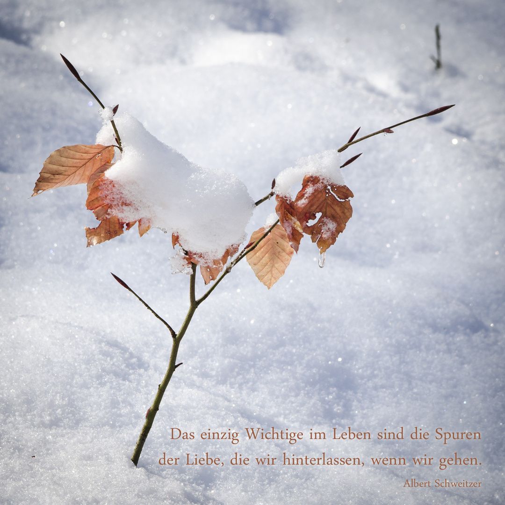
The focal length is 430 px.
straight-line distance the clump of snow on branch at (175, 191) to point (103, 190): 4.5 cm
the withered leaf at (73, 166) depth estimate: 28.8 cm
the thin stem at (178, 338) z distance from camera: 31.5 cm
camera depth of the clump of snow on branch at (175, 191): 28.5 cm
